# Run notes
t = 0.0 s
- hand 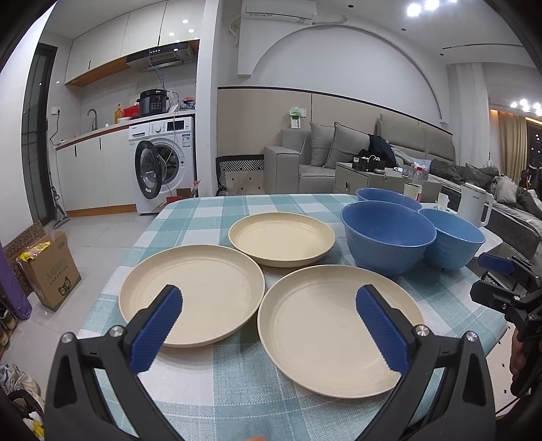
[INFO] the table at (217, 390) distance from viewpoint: 141 mm
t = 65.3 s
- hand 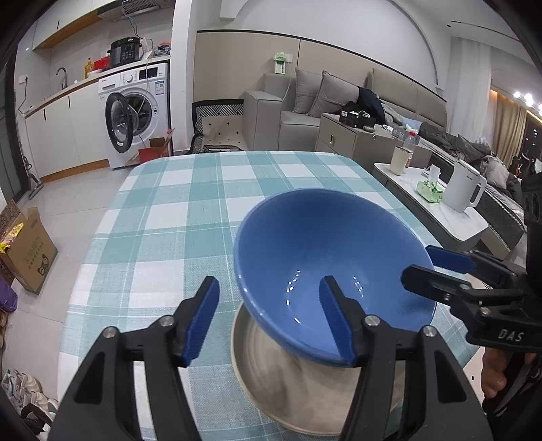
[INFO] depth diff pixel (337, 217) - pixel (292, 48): -1321 mm
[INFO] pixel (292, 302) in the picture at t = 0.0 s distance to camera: 241 mm
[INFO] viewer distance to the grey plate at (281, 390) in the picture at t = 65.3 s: 142 mm
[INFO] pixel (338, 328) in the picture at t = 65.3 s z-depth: 83 mm
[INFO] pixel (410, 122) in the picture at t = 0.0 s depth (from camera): 2112 mm
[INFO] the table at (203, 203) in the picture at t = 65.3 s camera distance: 379 mm
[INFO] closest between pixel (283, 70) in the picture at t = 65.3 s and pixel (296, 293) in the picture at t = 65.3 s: pixel (296, 293) in the picture at t = 65.3 s
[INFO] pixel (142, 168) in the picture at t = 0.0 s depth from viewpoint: 1493 mm
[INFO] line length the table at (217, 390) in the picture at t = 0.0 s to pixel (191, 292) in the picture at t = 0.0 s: 149 mm
